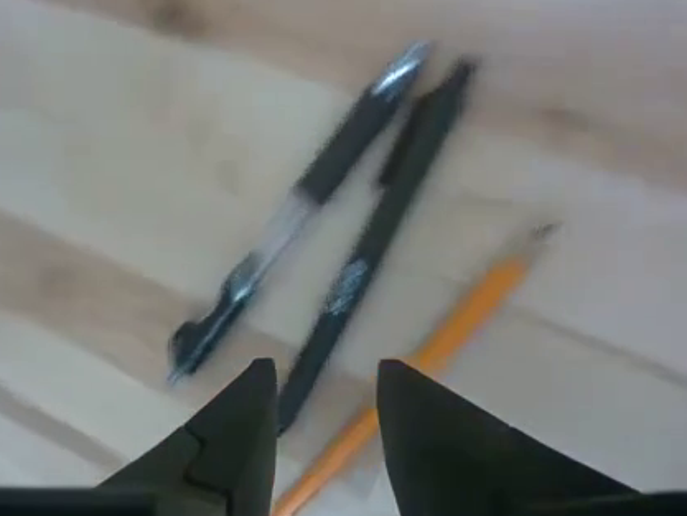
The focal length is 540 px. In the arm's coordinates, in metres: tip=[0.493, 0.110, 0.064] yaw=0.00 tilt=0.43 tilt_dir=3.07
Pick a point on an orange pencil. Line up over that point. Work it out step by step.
Orange pencil: pixel (448, 340)
Going straight down, the gripper lands at: (402, 278)
Gap right in the picture ≈ 0.016 m
Gap up in the picture ≈ -0.017 m
Picture right, in the arm's axes = (cos(yaw), sin(yaw)) = (cos(0.00), sin(0.00)) = (1.000, 0.000)
Picture up, in the arm's axes = (-sin(yaw), cos(yaw)) = (0.000, 1.000)
Move = gap right × picture right + gap up × picture up = 0.016 × (1.000, 0.000) + (-0.017) × (0.000, 1.000) = (0.016, -0.017) m
Goal = tip + move = (0.493, 0.110) + (0.016, -0.017) = (0.509, 0.093) m
Length of the move = √(0.016² + (-0.017)²) = 0.023 m
Lined up already (within 0.02 m)? 0.023 ≥ 0.02, so no
